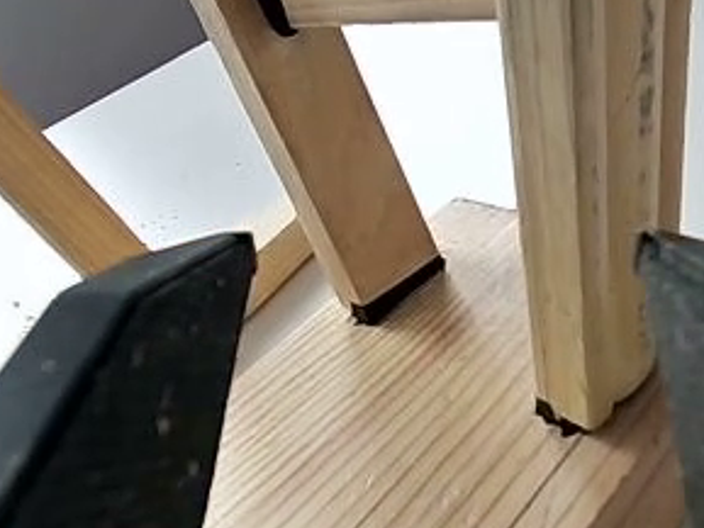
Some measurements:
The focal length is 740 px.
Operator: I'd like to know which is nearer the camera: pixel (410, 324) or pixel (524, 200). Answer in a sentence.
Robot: In the depth comparison of pixel (410, 324) and pixel (524, 200), the closer one is pixel (524, 200).
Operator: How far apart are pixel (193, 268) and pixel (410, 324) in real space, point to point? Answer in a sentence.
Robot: The estimated distance from pixel (410, 324) to pixel (193, 268) is 154 millimetres.
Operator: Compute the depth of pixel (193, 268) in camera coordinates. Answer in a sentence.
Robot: The depth at pixel (193, 268) is 90 millimetres.
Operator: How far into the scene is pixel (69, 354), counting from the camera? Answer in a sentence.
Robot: Pixel (69, 354) appears at a camera distance of 73 millimetres.
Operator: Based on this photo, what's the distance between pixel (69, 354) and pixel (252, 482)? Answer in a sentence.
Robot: Pixel (69, 354) and pixel (252, 482) sit about 150 millimetres from each other.
